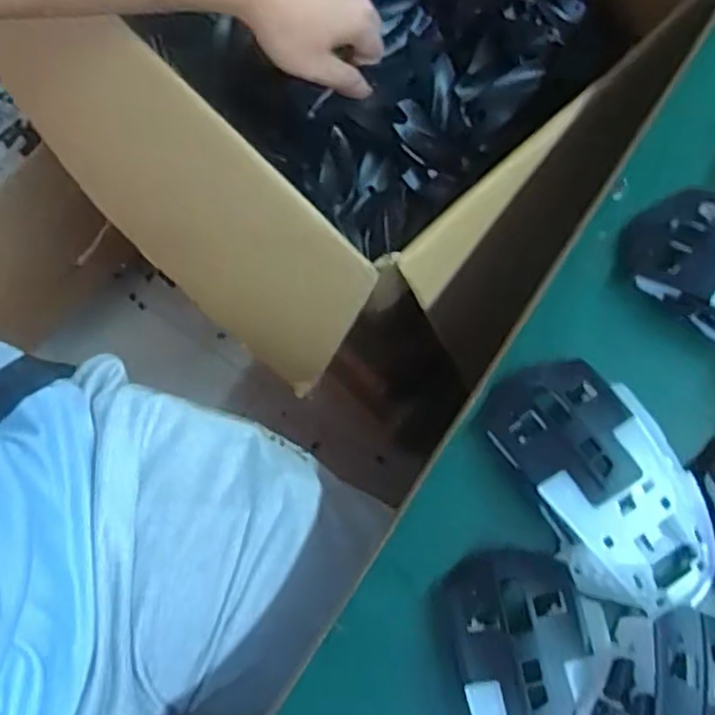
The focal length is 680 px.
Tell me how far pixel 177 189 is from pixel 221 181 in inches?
2.17

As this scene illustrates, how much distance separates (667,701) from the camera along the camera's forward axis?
239 millimetres

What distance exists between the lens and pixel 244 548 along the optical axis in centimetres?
39.1

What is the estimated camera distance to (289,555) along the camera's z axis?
388 mm

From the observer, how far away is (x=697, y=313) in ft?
1.02

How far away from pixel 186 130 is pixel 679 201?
1.102ft

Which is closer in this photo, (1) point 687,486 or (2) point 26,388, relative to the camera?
(1) point 687,486

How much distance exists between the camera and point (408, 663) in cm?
30.6

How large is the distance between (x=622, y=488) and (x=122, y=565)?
27.6cm

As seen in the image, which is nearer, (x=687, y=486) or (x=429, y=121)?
(x=687, y=486)

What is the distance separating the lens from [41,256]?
1.04 m

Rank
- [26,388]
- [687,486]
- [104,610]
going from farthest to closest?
[26,388] > [104,610] > [687,486]

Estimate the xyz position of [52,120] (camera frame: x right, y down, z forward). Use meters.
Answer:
(-0.260, -0.202, 0.591)

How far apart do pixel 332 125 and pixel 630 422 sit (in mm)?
441

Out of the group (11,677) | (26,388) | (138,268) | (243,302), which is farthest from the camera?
(138,268)

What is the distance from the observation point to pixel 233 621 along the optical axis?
385mm

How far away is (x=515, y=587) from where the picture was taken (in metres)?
0.28

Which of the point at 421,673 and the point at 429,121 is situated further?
the point at 429,121

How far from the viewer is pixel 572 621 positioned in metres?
0.28

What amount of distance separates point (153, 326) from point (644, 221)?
0.86 metres

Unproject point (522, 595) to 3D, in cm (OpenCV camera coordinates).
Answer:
(6.9, 9.9, 28.3)

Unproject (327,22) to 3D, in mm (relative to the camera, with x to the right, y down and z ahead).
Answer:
(-20, -233, 473)

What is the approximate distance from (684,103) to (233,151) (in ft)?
0.93
